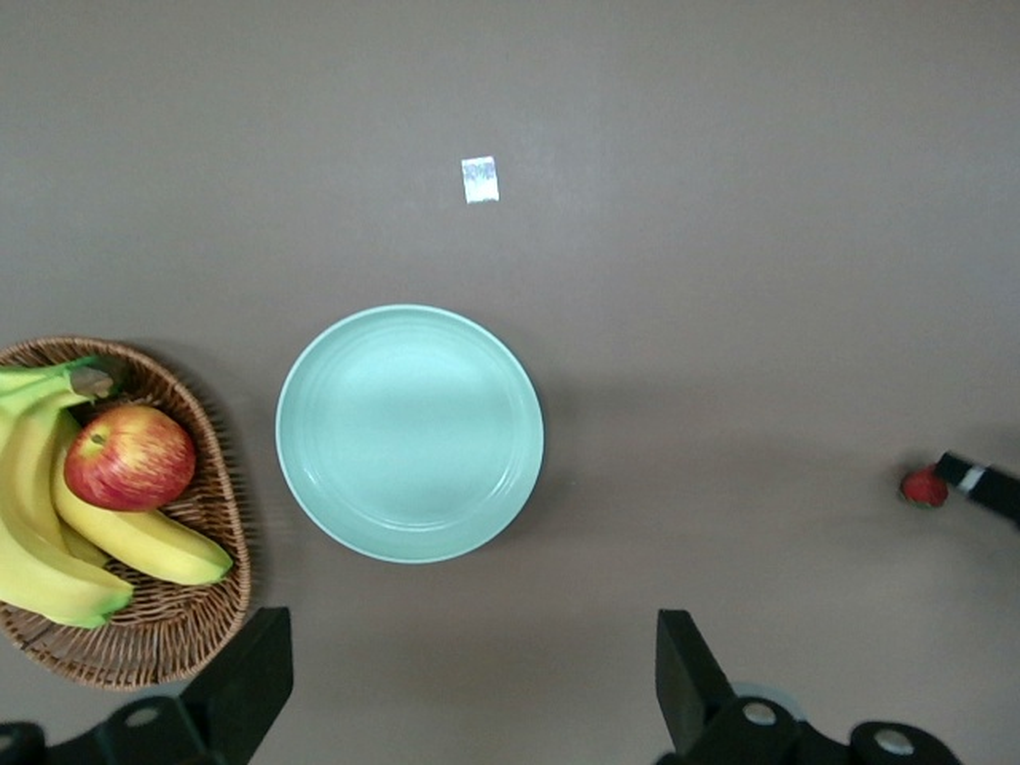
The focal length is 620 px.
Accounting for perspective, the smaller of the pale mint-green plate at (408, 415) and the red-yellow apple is the red-yellow apple.
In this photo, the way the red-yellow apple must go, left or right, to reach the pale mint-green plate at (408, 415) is right.
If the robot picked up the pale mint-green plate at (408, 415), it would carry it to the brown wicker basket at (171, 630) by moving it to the left in the frame.
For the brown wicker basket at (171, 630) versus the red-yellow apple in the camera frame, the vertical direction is down.
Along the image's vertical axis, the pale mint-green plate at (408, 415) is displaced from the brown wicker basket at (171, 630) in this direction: up.
